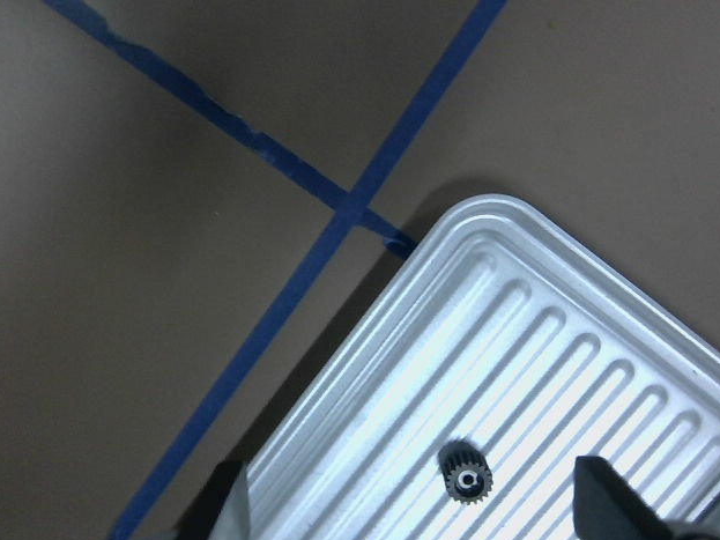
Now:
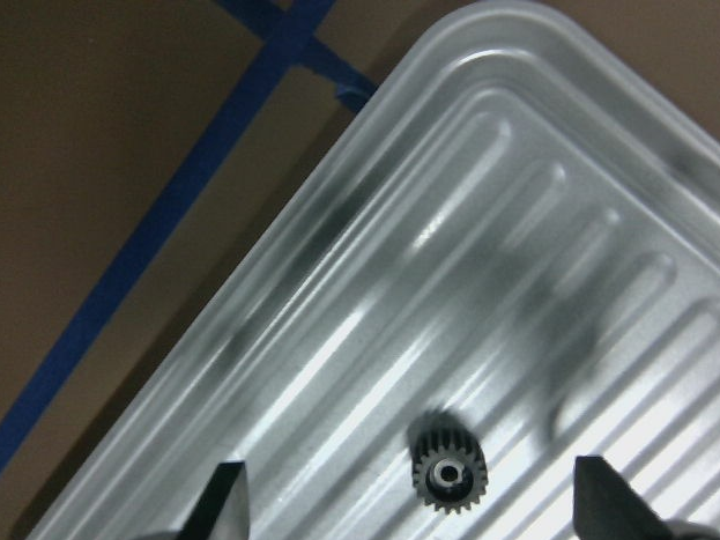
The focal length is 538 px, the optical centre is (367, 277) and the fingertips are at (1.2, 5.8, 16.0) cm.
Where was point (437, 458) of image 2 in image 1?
[460, 471]
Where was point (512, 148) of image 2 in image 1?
[497, 274]
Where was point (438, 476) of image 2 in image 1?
[461, 482]
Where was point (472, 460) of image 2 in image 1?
[482, 470]
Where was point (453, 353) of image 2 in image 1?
[465, 402]
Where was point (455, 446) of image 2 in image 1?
[472, 462]
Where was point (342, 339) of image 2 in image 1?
[393, 398]
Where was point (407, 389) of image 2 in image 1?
[437, 427]
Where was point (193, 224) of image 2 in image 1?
[290, 329]
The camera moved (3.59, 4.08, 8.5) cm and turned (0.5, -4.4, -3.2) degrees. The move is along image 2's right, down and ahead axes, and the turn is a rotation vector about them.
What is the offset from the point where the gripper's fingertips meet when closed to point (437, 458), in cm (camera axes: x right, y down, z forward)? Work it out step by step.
In image 1: (460, 471)
Lens distortion: small
Corrected for the turn = (460, 471) rotated by (-0.5, 4.4, 3.2) degrees = (492, 486)
Shift in x = 492 − 437 = 55 px
Pixels from centre = 492 − 367 = 125 px
Depth = (focal length × move right − pixels from centre × move ahead) / shift = (538 × 3.59 − 125 × 8.5) / 55 = (1931.42 − 1062.5) / 55 = 868.92 / 55 = 15.8 cm
Right of the camera = (x − centre x) × depth / focal length = (437 − 367) × 15.8 / 538 = 2.1 cm
Down from the camera = (y − centre y) × depth / focal length = (458 − 277) × 15.8 / 538 = 5.3 cm
From the fingertips = (right, down, depth) − fingertips = (2.1, 5.3, 15.8) − (1.2, 5.8, 16.0) = (0.9, -0.5, -0.2) cm
If I closed now, would that point be between the fingertips? yes
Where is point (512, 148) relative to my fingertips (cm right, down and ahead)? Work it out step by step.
In image 1: (497, 274)
Lens distortion: small
Corrected for the turn = (497, 274) rotated by (-0.5, 4.4, 3.2) degrees = (541, 287)
Shift in y = 287 − 148 = 139 px
Pixels from centre = 287 − 277 = 10 px
Depth = (focal length × move down − pixels from centre × move ahead) / shift = (538 × 4.08 − 10 × 8.5) / 139 = (2195.04 − 85) / 139 = 2110.04 / 139 = 15.2 cm
Right of the camera = (x − centre x) × depth / focal length = (512 − 367) × 15.2 / 538 = 4.1 cm
Down from the camera = (y − centre y) × depth / focal length = (148 − 277) × 15.2 / 538 = -3.6 cm
From the fingertips = (right, down, depth) − fingertips = (4.1, -3.6, 15.2) − (1.2, 5.8, 16.0) = (2.9, -9.4, -0.8) cm
If I closed now, would that point be between the fingertips? no
